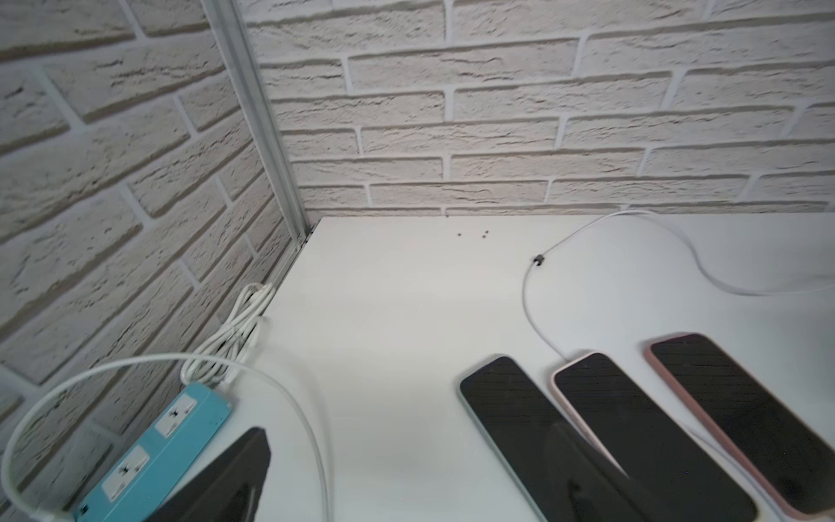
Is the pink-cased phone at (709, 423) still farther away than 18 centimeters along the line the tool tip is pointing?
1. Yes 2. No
2
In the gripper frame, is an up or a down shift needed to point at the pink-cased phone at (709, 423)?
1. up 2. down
2
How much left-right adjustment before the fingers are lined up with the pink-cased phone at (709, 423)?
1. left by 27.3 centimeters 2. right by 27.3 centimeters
2
